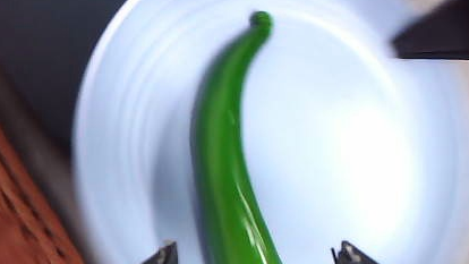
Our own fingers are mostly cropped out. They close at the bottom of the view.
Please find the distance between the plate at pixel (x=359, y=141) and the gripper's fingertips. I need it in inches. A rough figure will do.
Around 9 inches to the plate at pixel (x=359, y=141).
